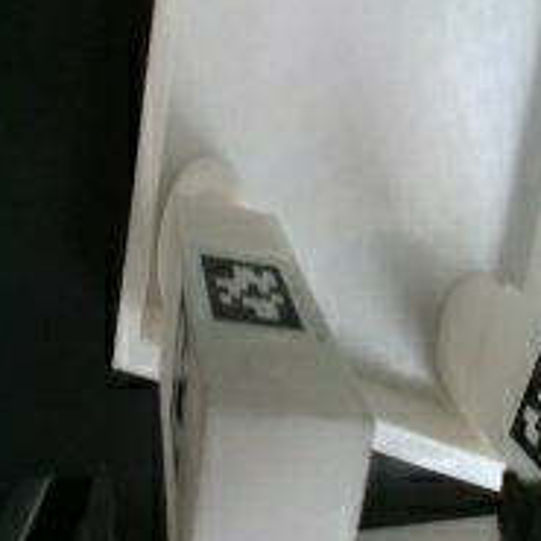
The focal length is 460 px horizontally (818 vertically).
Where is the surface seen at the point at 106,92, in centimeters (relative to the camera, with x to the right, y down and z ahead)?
(-5.8, -3.5, 16.4)

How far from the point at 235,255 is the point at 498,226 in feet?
0.431

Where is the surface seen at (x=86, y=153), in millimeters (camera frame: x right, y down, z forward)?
(-66, -23, 165)

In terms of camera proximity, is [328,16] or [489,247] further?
[489,247]

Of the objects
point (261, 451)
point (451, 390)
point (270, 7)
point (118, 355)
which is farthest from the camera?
point (451, 390)

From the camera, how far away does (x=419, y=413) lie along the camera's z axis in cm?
18.5

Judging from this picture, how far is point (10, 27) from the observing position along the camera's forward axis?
0.156 m

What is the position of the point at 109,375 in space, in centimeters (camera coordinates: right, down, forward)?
(-6.1, 2.3, 17.6)

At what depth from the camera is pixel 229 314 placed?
94mm

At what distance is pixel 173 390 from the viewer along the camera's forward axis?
0.109m

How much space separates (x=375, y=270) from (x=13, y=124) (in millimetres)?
137

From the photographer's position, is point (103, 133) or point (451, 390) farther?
point (451, 390)

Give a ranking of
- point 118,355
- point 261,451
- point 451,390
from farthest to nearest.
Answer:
point 451,390
point 118,355
point 261,451

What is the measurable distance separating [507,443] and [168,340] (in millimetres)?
112

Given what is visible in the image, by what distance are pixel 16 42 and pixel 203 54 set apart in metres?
0.062

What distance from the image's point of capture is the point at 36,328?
0.557 feet

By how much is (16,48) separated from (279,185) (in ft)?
0.310

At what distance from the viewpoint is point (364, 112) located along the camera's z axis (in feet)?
0.583

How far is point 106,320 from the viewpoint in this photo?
0.174 meters

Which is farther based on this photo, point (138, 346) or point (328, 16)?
point (328, 16)

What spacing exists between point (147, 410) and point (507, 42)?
0.164 metres

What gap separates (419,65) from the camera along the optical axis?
17.9 centimetres

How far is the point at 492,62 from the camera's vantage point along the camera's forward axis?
0.604ft
